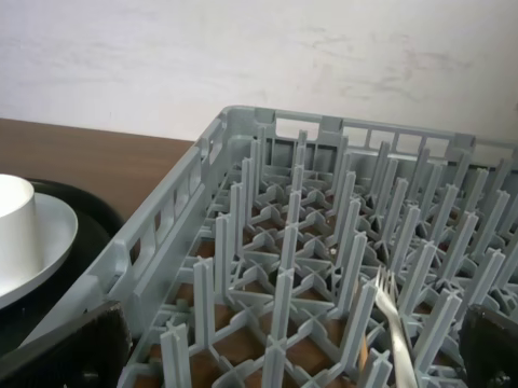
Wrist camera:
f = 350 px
Query: What distance along the pointing axis separates the jaws from the plate @ (x=57, y=222)? Measure in mm. A rough figure will do. Answer in JSON.
Result: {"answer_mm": 241}
Query: After going 97 millimetres forward, am I still short of the fork @ (x=384, y=279)? Answer in JSON.
Result: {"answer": true}
Query: From the wrist camera, does the plate @ (x=57, y=222) show up left or right of the gripper? Answer in JSON.
Result: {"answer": "left"}
Query: The fork @ (x=384, y=279) - right of the hand or not? Answer in JSON.
Result: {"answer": true}
